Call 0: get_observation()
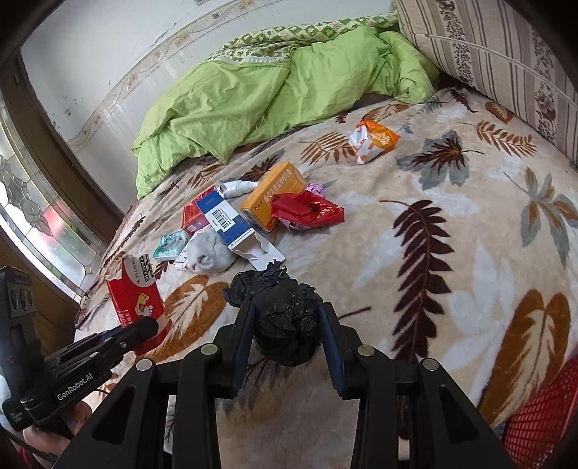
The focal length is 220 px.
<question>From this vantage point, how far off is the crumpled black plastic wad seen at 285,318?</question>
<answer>0.112 m</answer>
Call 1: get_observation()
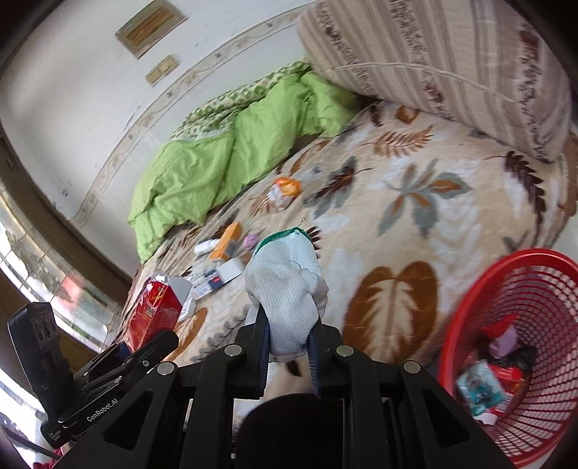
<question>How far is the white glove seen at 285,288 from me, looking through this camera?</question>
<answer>0.107 m</answer>
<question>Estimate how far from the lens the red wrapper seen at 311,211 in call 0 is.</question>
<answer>0.254 m</answer>
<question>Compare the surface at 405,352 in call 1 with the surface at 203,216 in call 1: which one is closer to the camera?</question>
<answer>the surface at 405,352 in call 1</answer>
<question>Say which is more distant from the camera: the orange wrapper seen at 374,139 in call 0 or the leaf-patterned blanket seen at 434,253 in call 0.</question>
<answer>the orange wrapper</answer>
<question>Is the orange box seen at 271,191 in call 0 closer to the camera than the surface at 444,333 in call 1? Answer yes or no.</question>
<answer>no</answer>
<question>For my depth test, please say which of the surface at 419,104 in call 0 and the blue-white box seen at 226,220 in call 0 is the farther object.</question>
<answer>the surface at 419,104 in call 0</answer>
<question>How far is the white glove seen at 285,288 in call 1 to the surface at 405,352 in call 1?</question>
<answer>0.166 m</answer>
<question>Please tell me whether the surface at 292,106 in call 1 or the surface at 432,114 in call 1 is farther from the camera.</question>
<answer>the surface at 292,106 in call 1</answer>
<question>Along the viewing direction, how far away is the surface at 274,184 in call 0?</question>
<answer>0.290 m</answer>
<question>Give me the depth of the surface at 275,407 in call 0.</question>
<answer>0.144 m</answer>
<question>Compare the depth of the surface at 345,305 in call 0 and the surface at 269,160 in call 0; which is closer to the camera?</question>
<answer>the surface at 345,305 in call 0</answer>
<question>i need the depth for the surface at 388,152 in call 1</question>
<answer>0.386 m</answer>
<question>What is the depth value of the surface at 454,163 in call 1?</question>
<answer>0.254 m</answer>
